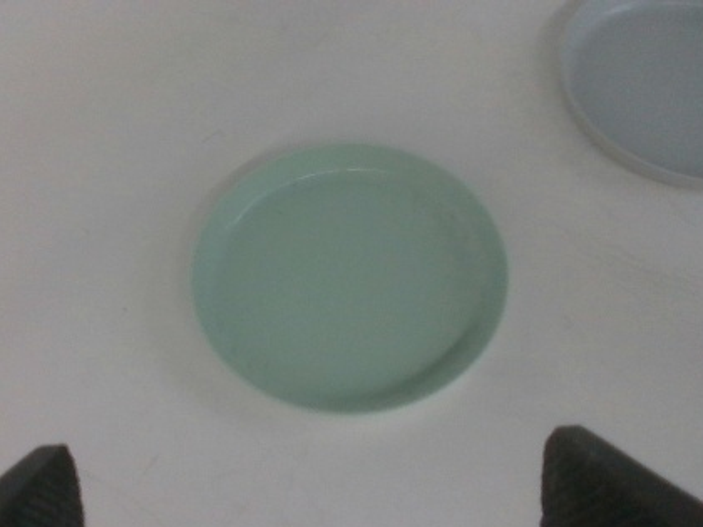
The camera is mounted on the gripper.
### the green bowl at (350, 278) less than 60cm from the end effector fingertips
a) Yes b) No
a

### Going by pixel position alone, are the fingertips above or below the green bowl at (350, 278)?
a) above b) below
b

